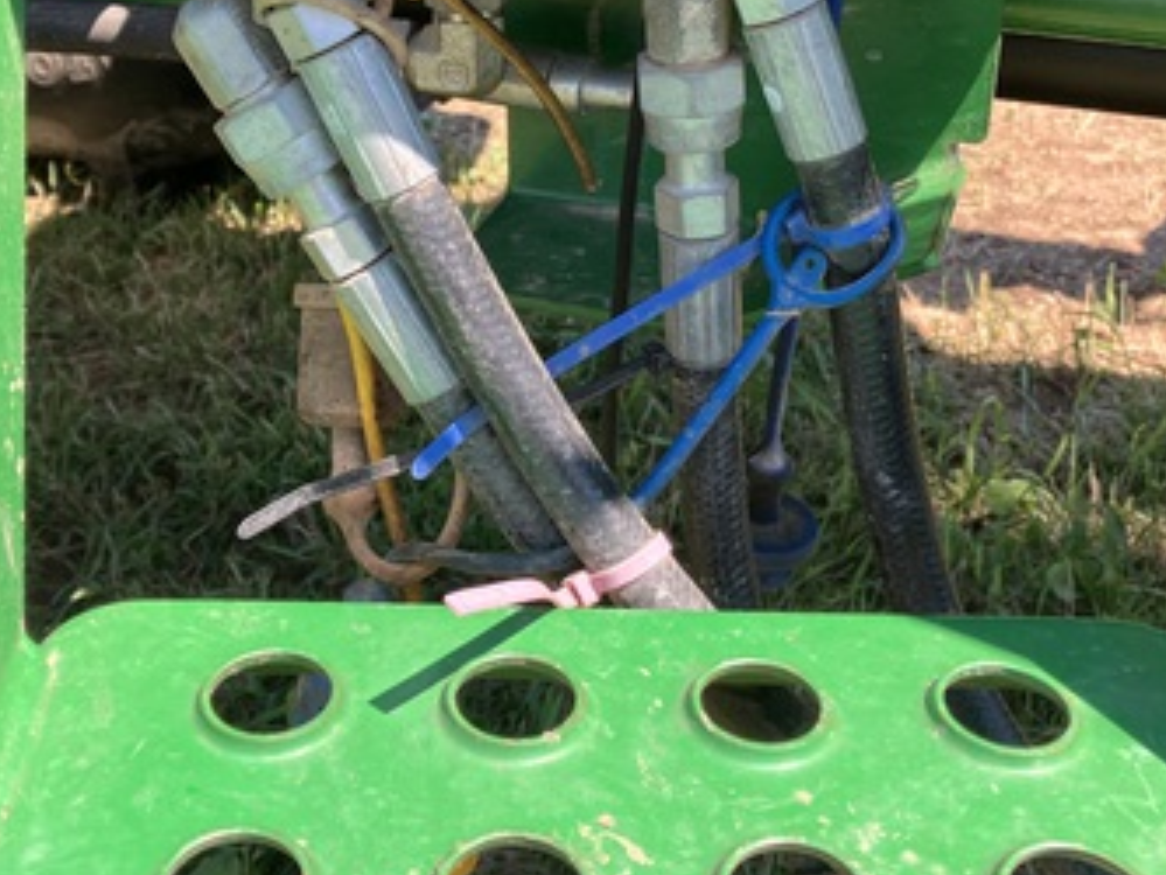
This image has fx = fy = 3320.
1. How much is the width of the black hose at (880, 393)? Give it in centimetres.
2.1 cm, roughly.
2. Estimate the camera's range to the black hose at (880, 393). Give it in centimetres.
Somewhere near 104.1 cm.
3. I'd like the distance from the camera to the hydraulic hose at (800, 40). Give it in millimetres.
It's about 935 mm away.
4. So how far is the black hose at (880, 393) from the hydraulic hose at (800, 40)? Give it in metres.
I'd say 0.154 m.
